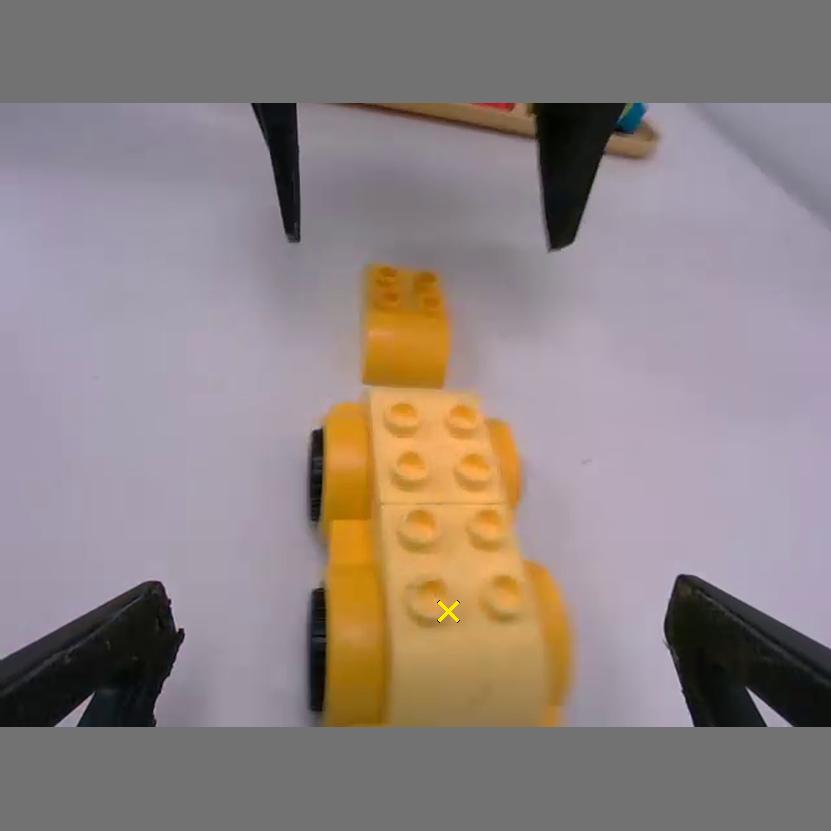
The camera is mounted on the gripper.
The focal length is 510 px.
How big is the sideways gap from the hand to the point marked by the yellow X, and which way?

Right: 0.6 centimeters.

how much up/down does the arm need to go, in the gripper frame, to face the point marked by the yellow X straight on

Down: 0.6 centimeters.

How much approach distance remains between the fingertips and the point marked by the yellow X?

~0.5 centimeters.

